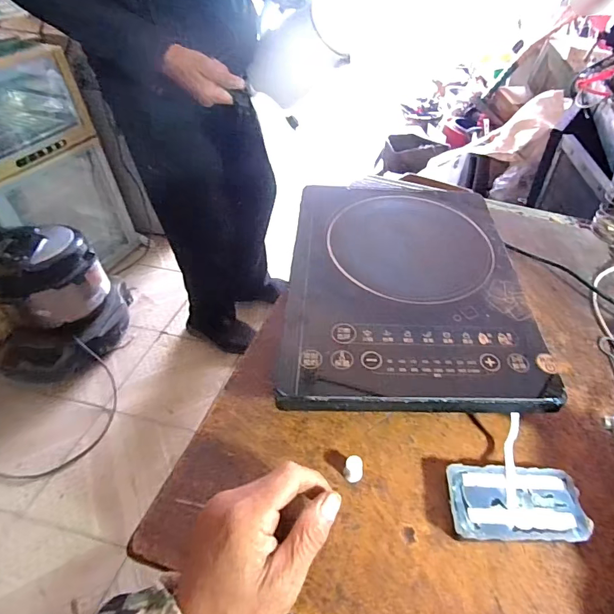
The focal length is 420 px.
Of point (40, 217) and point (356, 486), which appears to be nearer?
point (356, 486)

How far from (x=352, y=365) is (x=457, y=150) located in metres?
1.893

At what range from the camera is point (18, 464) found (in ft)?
4.305

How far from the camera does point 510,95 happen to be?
2.048 metres

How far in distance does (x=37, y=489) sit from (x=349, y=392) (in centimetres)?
119.4

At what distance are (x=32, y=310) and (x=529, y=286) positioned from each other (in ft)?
4.576

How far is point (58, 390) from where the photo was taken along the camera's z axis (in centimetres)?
144.6

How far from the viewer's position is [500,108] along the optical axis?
2044 mm

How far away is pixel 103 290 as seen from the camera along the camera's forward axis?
149.1 centimetres

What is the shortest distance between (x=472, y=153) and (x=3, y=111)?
5.803 ft

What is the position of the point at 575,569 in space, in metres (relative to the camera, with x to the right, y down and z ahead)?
(0.222, 0.213, 0.334)

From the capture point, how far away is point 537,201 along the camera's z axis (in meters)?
1.224

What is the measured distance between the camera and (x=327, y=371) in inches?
15.50

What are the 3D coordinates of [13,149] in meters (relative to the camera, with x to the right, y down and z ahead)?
(-0.878, -0.496, 1.414)

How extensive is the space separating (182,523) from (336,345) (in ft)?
0.619

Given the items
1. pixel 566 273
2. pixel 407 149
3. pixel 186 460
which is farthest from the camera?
pixel 407 149

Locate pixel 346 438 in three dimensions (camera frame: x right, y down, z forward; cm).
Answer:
(4.3, 12.3, 41.4)

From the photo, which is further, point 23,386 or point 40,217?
point 40,217

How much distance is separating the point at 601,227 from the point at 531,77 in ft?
6.653

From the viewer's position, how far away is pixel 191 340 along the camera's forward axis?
1.581 m

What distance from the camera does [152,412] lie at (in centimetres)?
139.0

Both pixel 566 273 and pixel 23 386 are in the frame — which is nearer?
pixel 566 273

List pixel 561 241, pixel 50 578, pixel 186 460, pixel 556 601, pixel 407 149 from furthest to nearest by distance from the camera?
1. pixel 407 149
2. pixel 50 578
3. pixel 561 241
4. pixel 186 460
5. pixel 556 601
